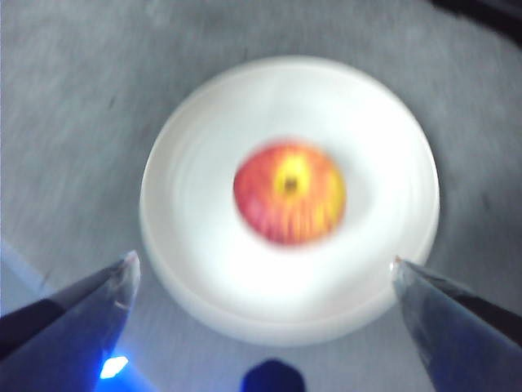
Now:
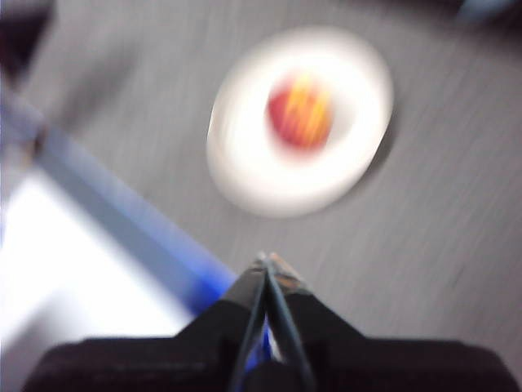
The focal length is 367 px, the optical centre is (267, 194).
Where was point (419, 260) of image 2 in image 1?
out of view
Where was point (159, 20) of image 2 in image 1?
out of view
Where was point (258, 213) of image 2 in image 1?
[220, 329]
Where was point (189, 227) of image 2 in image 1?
hidden
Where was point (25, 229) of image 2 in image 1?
out of view
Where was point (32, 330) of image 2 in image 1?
out of view
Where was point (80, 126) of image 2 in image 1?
out of view
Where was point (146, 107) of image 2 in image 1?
[53, 109]
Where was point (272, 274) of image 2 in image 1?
on the gripper
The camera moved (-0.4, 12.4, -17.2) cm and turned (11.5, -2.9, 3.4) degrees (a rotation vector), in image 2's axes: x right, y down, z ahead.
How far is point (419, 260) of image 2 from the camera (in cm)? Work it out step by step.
Same point in image 1: out of view, so can't triangulate
Depth by eye ≈ 34.7 cm
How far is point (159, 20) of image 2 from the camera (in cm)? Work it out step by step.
Same point in image 1: out of view, so can't triangulate
Depth by eye ≈ 57.5 cm
